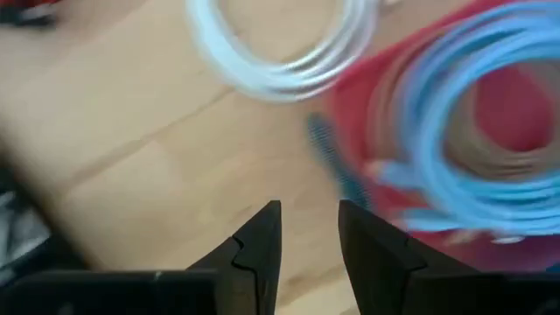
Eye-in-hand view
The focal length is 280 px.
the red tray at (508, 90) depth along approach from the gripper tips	0.149 m
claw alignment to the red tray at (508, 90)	0.182 m right and 0.030 m up
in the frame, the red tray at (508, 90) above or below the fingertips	above
